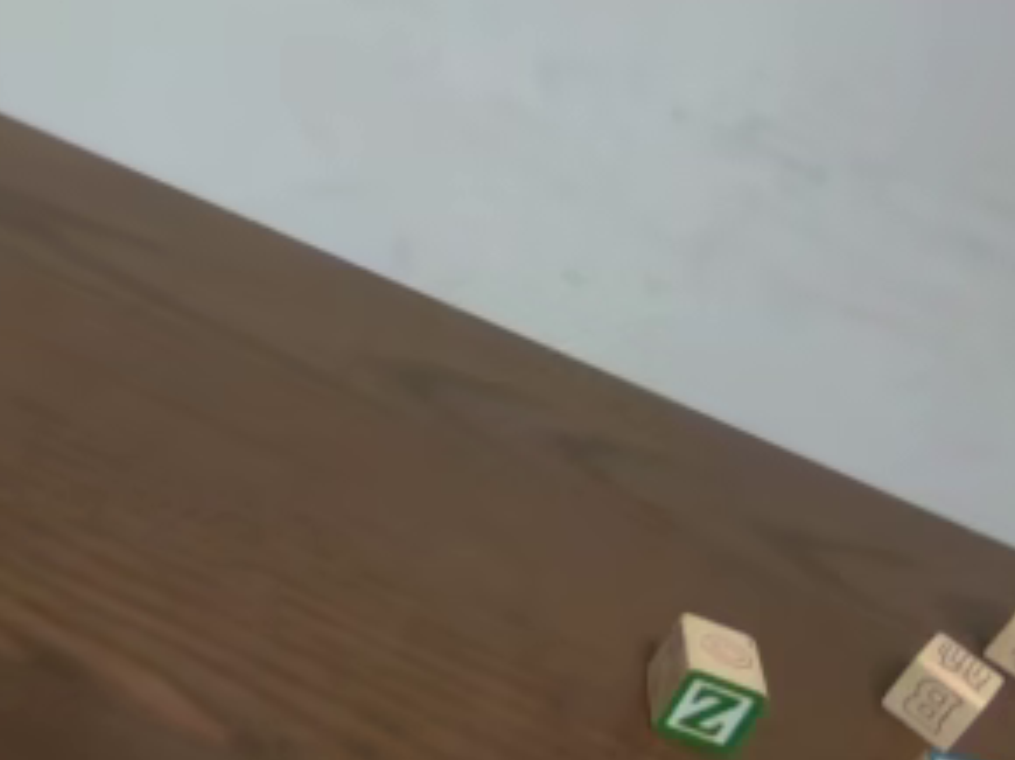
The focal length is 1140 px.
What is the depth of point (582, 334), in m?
0.61
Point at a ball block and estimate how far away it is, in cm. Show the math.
Position in the image: (943, 695)
Opposite edges: (914, 730), (970, 654)
Size in pixels = √((970 - 914)² + (730 - 654)²) = 94 px
Real size ≈ 3.7 cm
Distance = focal length × real size / size in pixels = 1140 × 3.7 / 94 = 44.9 cm
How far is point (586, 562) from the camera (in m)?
0.46
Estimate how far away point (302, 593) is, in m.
0.38
